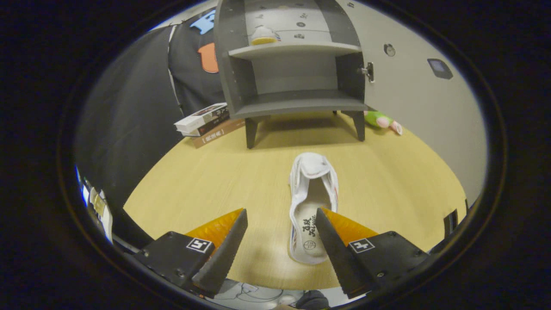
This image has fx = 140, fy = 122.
Seen from the camera, the surface at (x=177, y=97) lies at a depth of 25.8 inches.
In camera coordinates, the surface at (x=207, y=217) has a depth of 7.9 inches.
The segment joining the surface at (x=192, y=234) and the surface at (x=207, y=217) has a length of 5.8 inches.
Depth-wise, of the surface at (x=343, y=233) and the surface at (x=180, y=100), the nearer is the surface at (x=343, y=233).
